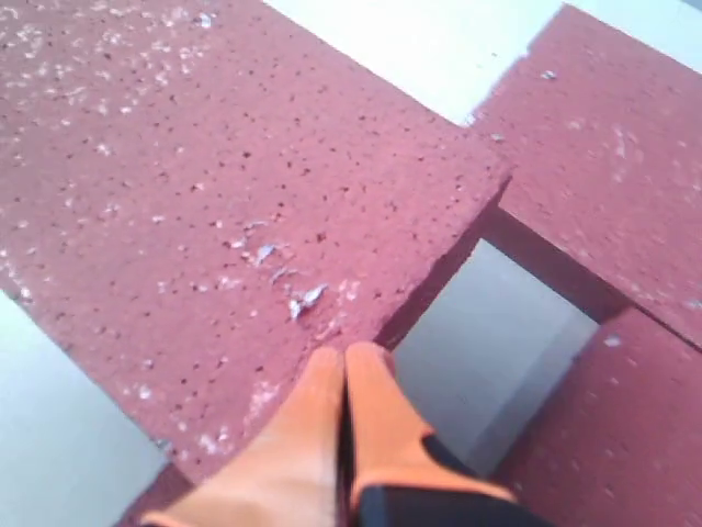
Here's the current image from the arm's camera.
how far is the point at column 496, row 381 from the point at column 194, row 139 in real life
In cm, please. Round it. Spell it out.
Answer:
sixteen centimetres
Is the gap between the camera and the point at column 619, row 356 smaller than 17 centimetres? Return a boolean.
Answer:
false
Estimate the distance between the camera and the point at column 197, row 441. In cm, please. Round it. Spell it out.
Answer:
twelve centimetres
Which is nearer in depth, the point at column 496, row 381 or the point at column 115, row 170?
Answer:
the point at column 115, row 170
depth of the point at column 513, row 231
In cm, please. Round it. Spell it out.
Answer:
twenty-five centimetres
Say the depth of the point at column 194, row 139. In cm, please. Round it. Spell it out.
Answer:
fifteen centimetres
